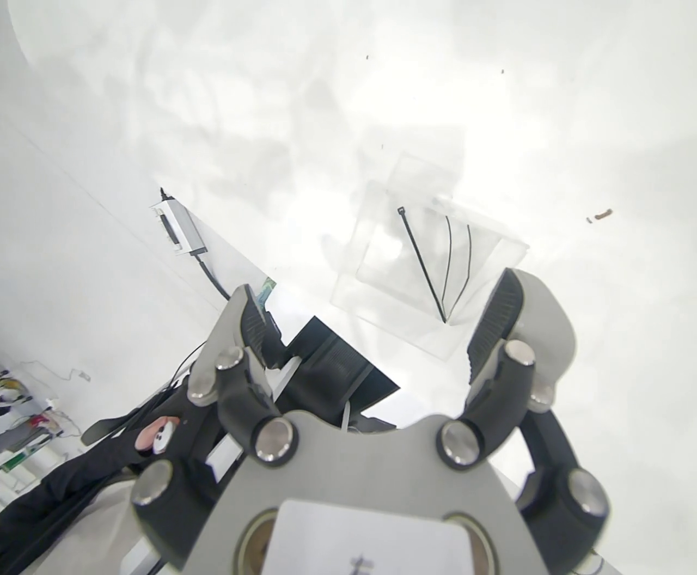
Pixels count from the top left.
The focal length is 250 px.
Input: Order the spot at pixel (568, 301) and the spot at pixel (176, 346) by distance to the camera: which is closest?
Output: The spot at pixel (568, 301)
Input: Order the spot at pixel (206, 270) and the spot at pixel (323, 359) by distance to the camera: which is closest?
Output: The spot at pixel (323, 359)
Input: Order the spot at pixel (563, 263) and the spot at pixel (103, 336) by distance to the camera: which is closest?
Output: The spot at pixel (563, 263)
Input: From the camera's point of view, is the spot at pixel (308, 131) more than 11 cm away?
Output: Yes
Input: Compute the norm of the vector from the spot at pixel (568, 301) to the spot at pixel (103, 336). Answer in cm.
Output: Around 282.7 cm
